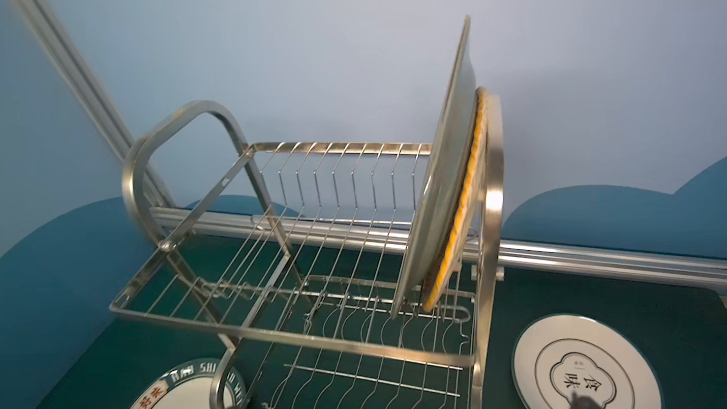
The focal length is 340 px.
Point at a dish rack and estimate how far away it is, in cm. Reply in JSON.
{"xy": [365, 383], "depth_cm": 54.9}
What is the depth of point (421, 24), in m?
0.455
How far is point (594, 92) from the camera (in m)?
0.461
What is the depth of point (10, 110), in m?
0.553
